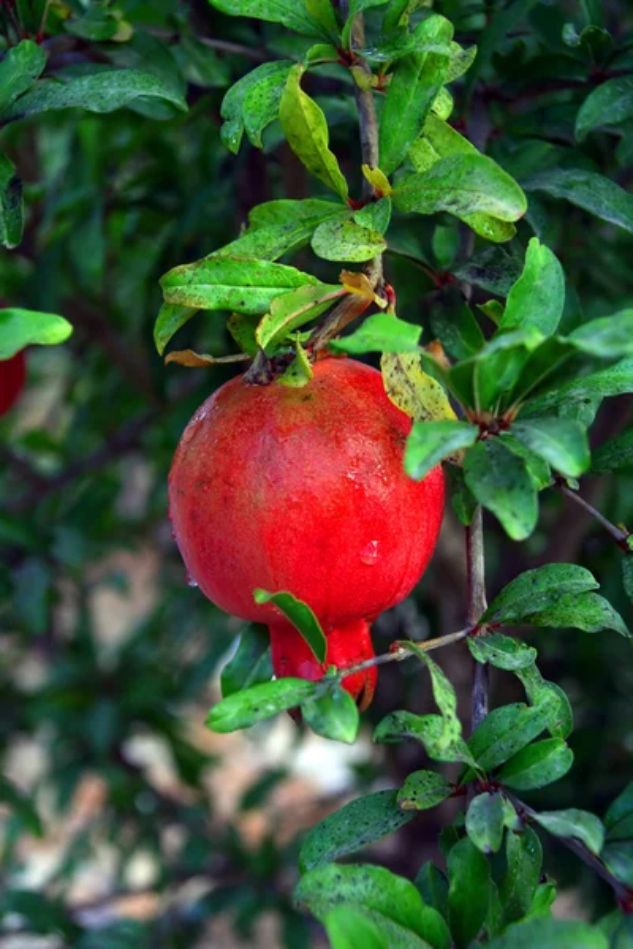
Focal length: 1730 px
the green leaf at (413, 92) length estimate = 2 inches.
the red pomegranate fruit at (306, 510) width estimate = 3 inches.
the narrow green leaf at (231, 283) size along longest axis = 2 inches.
